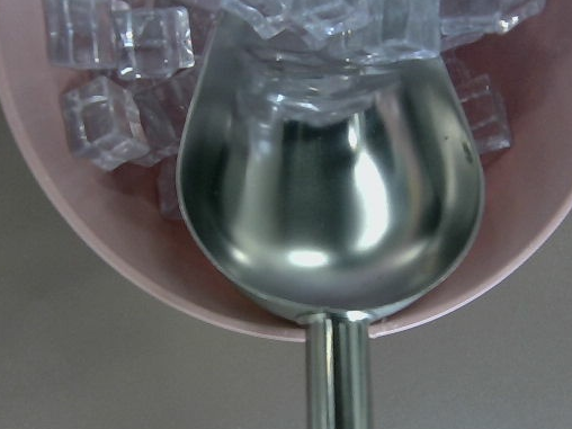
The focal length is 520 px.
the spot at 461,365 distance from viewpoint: 276 mm
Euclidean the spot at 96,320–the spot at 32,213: 59 mm
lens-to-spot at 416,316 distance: 160 mm
